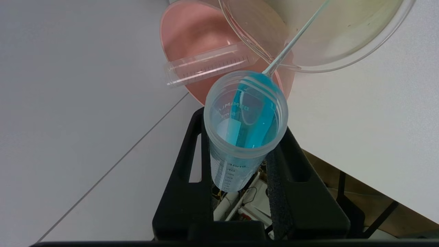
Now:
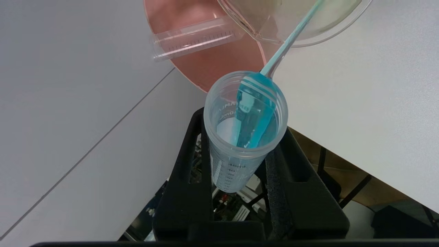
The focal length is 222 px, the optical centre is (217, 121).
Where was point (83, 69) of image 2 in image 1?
[101, 96]
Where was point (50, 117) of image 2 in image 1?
[68, 143]
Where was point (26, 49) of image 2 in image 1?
[50, 79]
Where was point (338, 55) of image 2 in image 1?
[356, 77]
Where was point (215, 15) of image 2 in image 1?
[229, 42]
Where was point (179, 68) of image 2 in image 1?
[192, 92]
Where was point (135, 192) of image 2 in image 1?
[147, 219]
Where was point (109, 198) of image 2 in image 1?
[121, 224]
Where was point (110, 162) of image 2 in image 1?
[124, 187]
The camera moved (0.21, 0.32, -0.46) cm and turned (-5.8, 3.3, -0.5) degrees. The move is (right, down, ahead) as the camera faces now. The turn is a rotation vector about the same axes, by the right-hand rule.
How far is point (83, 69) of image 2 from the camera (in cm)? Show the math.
Same point in image 1: (101, 96)
Lens distortion: small
With the camera's turn undone = (101, 96) rotated by (5.8, -3.3, 0.5) degrees = (82, 71)
Shift in y = 71 − 69 = 2 px, too small to triangulate
Depth by eye ≈ 28.2 cm
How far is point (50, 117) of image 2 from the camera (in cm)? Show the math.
Same point in image 1: (68, 143)
Lens distortion: small
With the camera's turn undone = (68, 143) rotated by (5.8, -3.3, 0.5) degrees = (49, 119)
Shift in y = 119 − 117 = 2 px, too small to triangulate
Depth by eye ≈ 28.0 cm
